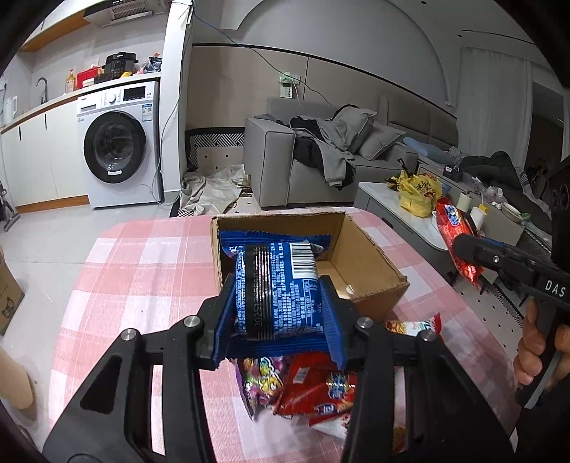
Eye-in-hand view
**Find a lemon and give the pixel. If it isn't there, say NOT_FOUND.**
NOT_FOUND

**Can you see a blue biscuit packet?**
yes

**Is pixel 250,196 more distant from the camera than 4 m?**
no

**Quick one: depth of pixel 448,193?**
I'd say 1.274 m.

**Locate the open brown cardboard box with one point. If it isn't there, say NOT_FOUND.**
360,264

